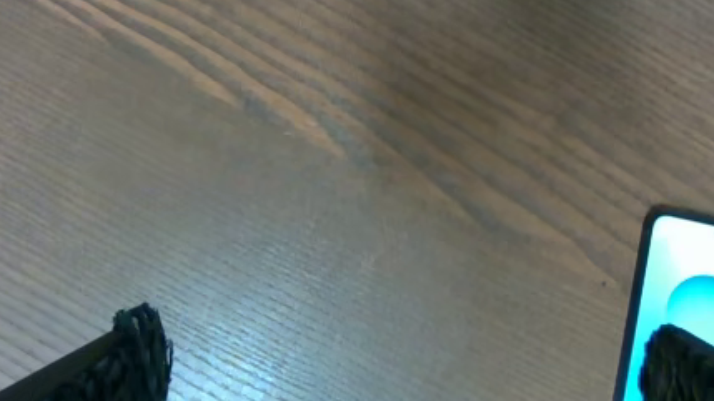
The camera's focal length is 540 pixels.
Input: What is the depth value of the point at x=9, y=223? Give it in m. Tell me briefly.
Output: It's about 0.283 meters away.
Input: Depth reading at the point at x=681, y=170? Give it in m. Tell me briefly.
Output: I'd estimate 0.281 meters.
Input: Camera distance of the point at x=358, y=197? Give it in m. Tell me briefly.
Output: Around 0.282 meters.
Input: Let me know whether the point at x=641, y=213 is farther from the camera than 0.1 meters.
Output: yes
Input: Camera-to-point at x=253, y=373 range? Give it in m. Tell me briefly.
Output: About 0.279 meters.
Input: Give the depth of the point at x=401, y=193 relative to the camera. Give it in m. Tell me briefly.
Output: I'd say 0.282 meters.
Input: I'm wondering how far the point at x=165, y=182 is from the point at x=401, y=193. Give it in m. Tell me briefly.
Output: ~0.120 meters
